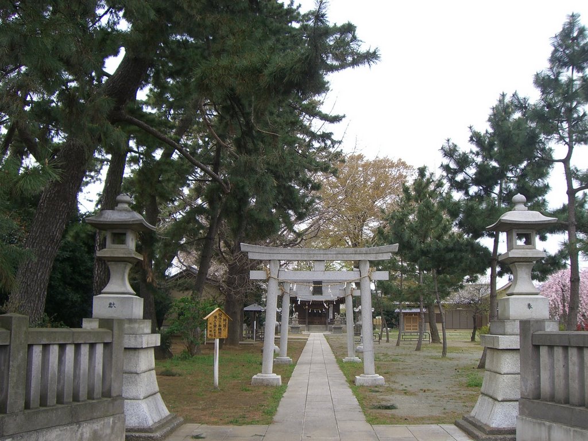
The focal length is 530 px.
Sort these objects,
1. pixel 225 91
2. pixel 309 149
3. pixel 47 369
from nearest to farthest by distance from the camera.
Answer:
pixel 47 369
pixel 225 91
pixel 309 149

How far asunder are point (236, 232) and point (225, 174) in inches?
106

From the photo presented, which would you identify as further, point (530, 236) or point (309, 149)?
point (309, 149)

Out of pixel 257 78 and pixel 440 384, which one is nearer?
pixel 257 78

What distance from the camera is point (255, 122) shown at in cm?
1034

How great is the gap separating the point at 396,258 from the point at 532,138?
12.9 meters

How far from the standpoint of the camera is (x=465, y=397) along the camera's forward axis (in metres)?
10.3

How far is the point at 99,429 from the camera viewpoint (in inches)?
217

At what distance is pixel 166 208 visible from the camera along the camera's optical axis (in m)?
20.9

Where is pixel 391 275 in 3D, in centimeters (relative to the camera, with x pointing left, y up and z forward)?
(-456, -257, 2464)

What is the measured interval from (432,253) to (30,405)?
12.8 m

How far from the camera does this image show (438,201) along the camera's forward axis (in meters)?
14.8

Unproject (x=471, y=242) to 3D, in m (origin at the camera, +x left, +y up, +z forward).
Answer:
(-4.89, -0.59, 14.53)

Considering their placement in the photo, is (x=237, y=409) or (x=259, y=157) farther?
(x=259, y=157)

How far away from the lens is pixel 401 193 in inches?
1184

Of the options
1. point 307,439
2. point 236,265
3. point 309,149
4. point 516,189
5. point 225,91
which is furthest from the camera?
point 236,265

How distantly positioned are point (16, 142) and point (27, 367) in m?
5.65

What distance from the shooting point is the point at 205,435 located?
684 centimetres

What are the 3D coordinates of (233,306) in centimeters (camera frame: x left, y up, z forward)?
(273, -391, 2397)

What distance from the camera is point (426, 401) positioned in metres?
9.76

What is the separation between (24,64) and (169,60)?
4558 millimetres

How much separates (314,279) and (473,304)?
2743 cm

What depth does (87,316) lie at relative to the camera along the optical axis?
60.2 ft
